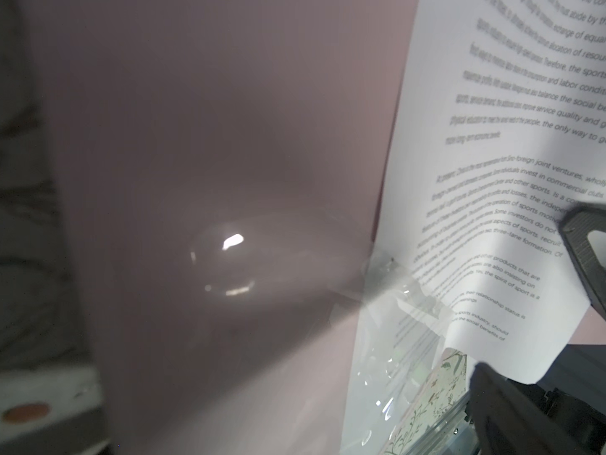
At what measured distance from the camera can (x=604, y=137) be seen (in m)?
0.122

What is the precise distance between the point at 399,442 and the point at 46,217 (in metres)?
0.319

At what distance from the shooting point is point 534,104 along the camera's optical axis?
0.127m

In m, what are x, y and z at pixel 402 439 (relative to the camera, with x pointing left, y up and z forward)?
(-0.099, -0.193, 0.272)

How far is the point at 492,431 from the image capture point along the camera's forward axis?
78mm

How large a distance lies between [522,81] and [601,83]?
0.136 ft

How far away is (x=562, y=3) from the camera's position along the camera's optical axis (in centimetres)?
10.3

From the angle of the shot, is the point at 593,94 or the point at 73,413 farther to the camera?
the point at 593,94

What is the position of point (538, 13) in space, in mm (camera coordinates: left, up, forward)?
(-96, 82, 101)

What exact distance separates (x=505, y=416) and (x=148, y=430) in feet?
0.297

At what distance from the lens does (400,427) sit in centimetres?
25.1

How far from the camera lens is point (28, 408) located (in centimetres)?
7.8

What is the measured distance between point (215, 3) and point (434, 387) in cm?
31.8

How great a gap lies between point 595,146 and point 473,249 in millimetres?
79

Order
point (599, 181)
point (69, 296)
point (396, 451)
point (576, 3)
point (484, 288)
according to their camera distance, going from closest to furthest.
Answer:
point (69, 296)
point (576, 3)
point (599, 181)
point (484, 288)
point (396, 451)

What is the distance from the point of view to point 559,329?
0.171 meters

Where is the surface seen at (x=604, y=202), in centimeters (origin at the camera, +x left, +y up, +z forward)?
(-16.1, 1.2, 13.0)

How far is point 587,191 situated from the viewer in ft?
0.430

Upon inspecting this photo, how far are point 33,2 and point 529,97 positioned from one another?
17.4cm

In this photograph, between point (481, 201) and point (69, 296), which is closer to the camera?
point (69, 296)

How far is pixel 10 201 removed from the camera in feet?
0.199

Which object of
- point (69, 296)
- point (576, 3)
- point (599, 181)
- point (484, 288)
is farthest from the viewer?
point (484, 288)

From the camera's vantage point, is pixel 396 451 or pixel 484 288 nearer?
pixel 484 288
